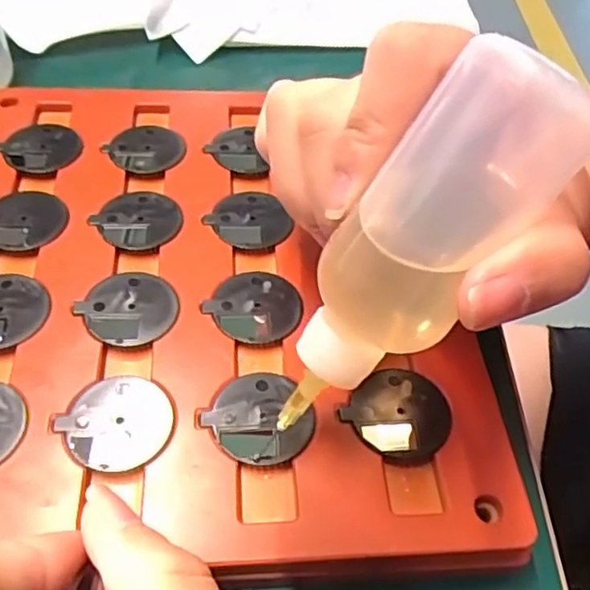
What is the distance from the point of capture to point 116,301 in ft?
0.654

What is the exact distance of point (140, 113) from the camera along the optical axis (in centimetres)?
26.8

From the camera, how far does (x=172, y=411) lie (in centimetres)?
17.8

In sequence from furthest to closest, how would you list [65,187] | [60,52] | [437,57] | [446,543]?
[60,52]
[65,187]
[446,543]
[437,57]

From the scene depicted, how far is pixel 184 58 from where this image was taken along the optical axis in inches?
12.77

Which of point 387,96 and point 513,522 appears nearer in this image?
point 387,96

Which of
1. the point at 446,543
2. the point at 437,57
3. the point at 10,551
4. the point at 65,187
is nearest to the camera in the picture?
the point at 10,551

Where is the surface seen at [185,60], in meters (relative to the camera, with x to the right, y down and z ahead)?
(-0.057, -0.121, 0.325)

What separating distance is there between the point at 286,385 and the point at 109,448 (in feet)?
0.172

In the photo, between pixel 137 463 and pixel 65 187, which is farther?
pixel 65 187

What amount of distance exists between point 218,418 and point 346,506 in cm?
4.2

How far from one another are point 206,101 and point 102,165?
56 millimetres

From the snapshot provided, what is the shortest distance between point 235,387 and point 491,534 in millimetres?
79

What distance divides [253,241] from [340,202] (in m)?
0.074

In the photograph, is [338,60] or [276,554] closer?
[276,554]

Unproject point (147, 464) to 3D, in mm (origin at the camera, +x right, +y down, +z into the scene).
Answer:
(-39, 45, 168)

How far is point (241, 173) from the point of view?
0.805ft

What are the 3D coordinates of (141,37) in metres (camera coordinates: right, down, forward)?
(-0.079, -0.133, 0.325)

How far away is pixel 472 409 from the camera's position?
177mm

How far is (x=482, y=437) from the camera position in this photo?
17.5cm

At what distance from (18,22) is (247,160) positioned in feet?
1.695

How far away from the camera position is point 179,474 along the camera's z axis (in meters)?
0.166

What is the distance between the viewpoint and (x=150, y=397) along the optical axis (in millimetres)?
180
